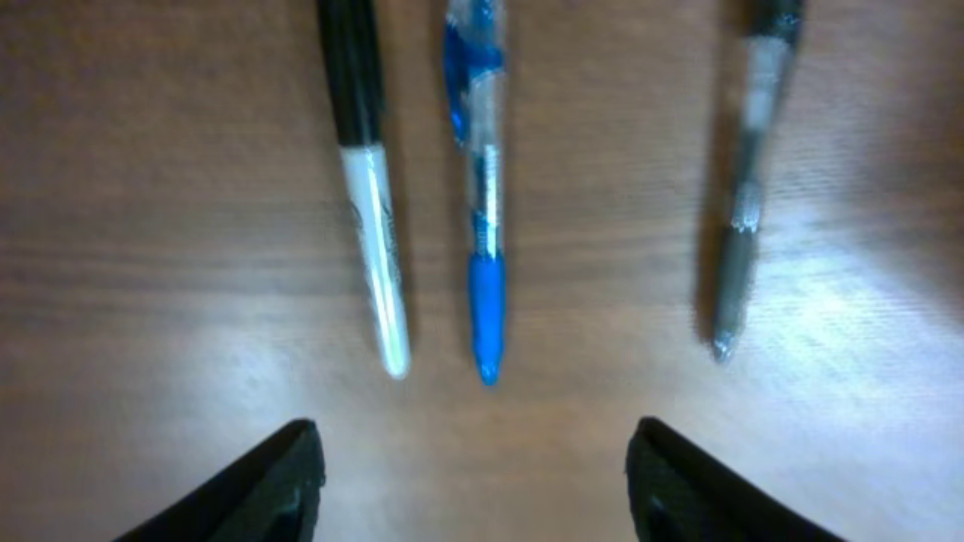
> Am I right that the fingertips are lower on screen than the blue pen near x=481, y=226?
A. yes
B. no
A
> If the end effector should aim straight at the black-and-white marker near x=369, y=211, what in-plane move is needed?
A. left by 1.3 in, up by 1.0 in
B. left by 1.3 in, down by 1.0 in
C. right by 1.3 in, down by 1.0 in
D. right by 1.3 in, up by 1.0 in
A
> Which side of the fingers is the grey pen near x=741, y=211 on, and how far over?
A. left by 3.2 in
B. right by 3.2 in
B
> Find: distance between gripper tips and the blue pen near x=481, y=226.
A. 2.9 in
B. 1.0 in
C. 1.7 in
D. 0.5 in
A
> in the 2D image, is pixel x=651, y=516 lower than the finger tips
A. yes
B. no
A
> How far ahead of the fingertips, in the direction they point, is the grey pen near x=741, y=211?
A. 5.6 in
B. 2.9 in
B
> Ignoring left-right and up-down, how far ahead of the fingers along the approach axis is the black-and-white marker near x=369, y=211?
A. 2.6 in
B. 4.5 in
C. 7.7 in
A
